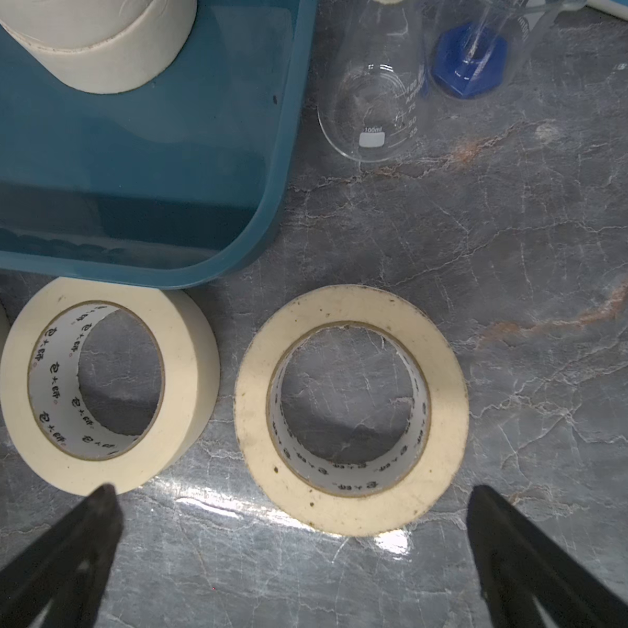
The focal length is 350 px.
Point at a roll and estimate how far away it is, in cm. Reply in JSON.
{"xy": [357, 500], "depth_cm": 17.2}
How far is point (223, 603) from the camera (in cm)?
21.4
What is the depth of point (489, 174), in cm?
20.8
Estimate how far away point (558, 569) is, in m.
0.069
